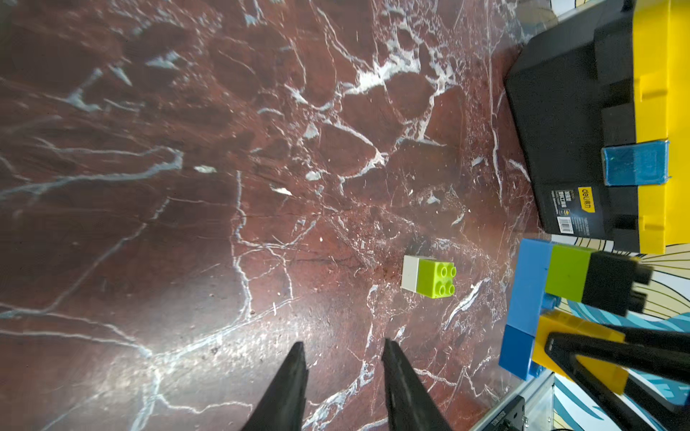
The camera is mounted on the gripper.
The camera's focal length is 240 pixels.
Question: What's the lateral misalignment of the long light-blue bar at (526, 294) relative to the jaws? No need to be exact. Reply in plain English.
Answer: 136mm right, roughly.

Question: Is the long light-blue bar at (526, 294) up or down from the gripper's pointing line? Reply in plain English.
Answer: Move down.

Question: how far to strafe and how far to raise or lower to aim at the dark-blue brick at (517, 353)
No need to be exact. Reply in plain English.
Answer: 131mm right and 81mm down should do it.

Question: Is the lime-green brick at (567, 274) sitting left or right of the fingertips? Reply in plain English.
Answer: The answer is right.

